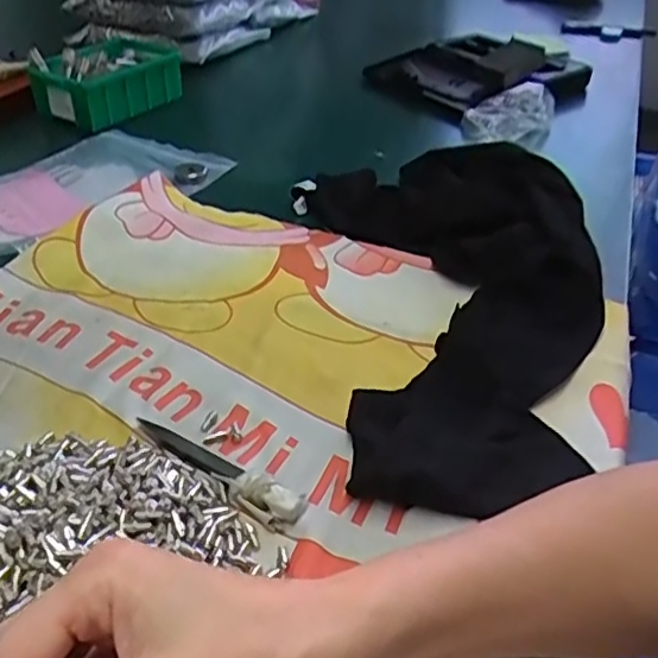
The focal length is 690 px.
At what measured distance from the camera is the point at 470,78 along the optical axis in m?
0.863

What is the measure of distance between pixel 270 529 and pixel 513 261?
0.261 metres

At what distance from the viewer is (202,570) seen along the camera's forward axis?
8.49 inches

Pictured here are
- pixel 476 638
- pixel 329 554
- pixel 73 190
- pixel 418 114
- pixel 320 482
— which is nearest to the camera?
pixel 476 638

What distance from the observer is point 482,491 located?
33.5 centimetres

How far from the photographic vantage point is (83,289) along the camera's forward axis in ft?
1.590

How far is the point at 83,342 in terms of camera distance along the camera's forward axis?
43.9 cm

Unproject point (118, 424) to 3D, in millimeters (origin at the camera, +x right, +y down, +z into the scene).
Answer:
(-115, 52, 379)

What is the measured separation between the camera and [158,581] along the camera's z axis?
0.679ft

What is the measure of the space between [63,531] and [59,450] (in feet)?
0.211

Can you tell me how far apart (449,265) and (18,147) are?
1.617 feet

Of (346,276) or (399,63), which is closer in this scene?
(346,276)

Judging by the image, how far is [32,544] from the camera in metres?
0.296

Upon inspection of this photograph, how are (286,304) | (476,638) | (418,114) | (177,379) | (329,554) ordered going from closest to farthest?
(476,638)
(329,554)
(177,379)
(286,304)
(418,114)

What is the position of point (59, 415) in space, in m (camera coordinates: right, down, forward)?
(-0.150, 0.048, 0.386)

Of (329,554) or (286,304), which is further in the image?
(286,304)

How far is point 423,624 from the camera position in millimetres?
227

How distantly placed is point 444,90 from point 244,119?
9.42 inches

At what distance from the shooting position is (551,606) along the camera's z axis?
25.2 cm

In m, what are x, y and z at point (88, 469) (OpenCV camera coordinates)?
(-0.118, 0.069, 0.341)

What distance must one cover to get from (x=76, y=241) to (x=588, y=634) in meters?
0.420

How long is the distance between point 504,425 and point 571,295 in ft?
0.427

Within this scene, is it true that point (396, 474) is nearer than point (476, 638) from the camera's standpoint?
No
